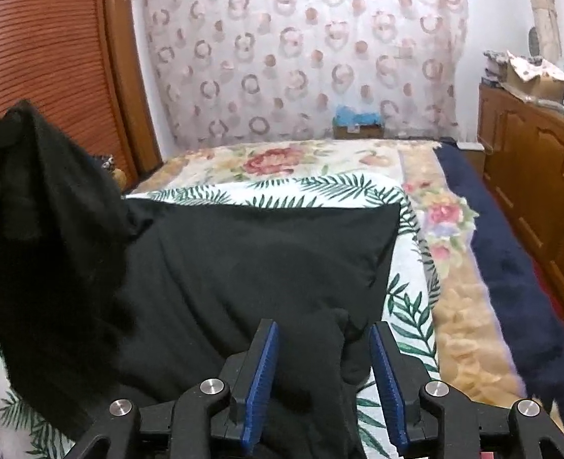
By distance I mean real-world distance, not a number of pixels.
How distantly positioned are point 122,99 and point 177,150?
1101mm

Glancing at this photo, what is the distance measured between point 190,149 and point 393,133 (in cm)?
155.2

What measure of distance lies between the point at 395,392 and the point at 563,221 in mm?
1385

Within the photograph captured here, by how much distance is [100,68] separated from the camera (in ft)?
3.772

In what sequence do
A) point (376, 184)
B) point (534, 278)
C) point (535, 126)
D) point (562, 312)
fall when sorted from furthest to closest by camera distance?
point (535, 126) > point (562, 312) > point (534, 278) > point (376, 184)

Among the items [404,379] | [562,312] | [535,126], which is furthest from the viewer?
[535,126]

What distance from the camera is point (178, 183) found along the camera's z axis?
4.213 ft

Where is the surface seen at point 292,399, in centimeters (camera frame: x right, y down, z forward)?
(0.3, 8.2, 13.6)

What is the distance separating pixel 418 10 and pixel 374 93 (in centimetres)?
68.5

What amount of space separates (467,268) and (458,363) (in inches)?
10.25

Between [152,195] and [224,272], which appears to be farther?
[152,195]

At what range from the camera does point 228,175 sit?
1301 millimetres

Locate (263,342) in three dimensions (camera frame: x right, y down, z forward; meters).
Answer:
(-0.007, 0.037, 0.099)

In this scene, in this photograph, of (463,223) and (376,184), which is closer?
(376,184)

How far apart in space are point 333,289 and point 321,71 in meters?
2.025

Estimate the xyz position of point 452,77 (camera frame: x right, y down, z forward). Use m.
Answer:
(1.094, -1.044, 1.679)

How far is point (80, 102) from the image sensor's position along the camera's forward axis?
1.072 meters

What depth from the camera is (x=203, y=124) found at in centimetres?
226.0

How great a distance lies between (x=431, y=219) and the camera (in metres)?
0.784

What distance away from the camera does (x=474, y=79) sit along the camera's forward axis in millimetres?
1665

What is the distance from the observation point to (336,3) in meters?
1.627

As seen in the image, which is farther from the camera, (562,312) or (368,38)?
(368,38)

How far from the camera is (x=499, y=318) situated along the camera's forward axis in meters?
0.457
